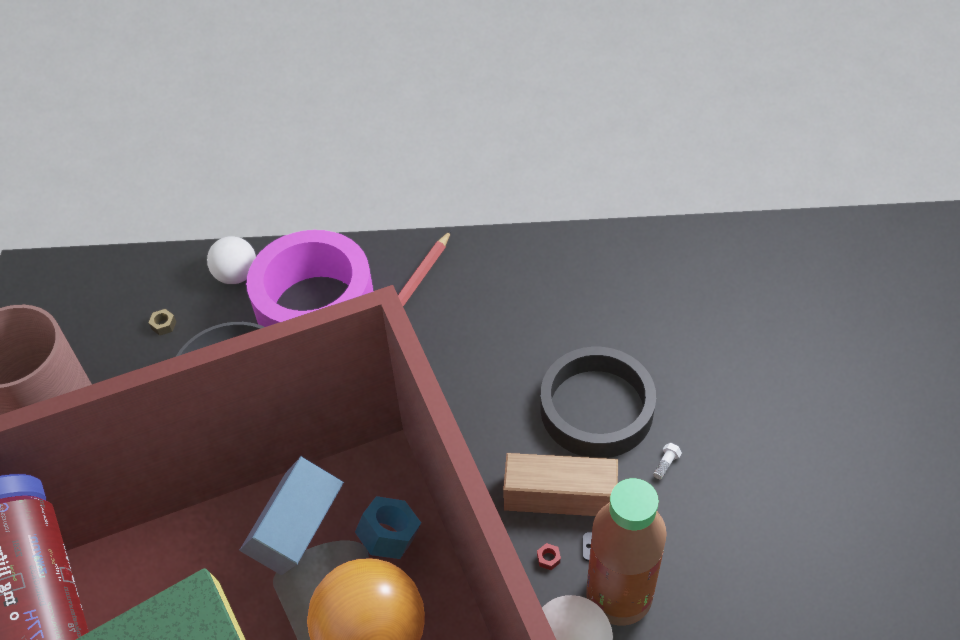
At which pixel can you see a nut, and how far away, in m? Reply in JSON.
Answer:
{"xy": [392, 518], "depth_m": 0.824}

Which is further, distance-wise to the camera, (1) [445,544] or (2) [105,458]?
(1) [445,544]

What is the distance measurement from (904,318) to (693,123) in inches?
51.25

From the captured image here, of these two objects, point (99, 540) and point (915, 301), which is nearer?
point (99, 540)

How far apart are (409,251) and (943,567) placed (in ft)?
1.696

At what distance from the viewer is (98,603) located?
82.8 centimetres

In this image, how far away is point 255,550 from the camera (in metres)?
0.741

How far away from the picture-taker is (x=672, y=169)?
2.131 metres

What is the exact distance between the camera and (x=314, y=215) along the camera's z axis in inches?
82.37

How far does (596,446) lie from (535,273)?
0.197 metres

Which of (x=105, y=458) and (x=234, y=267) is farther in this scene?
(x=234, y=267)

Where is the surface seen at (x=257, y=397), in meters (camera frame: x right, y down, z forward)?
(-0.160, 0.056, 0.802)

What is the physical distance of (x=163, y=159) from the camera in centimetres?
219.6

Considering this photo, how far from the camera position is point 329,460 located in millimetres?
894

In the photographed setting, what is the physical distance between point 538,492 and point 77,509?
340 mm

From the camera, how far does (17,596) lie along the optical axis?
2.202ft

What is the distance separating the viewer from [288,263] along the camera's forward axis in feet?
3.236

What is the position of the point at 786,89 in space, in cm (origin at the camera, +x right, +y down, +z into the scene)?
(61.8, -46.5, 225.3)

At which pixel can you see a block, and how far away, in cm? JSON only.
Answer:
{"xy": [558, 484], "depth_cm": 83.7}
